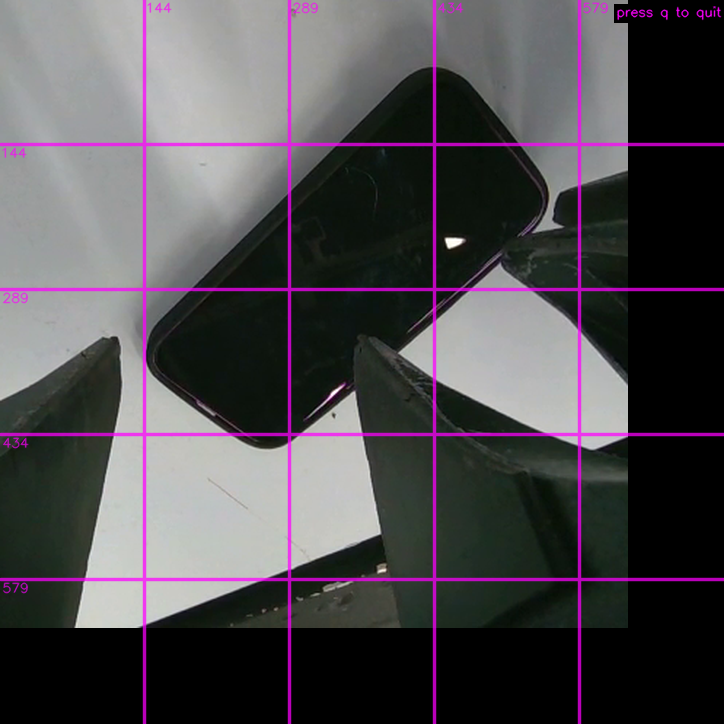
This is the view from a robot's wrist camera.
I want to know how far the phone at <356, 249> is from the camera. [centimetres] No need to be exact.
20 centimetres or so.
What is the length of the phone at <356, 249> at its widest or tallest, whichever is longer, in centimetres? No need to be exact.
It measures roughly 15 centimetres.
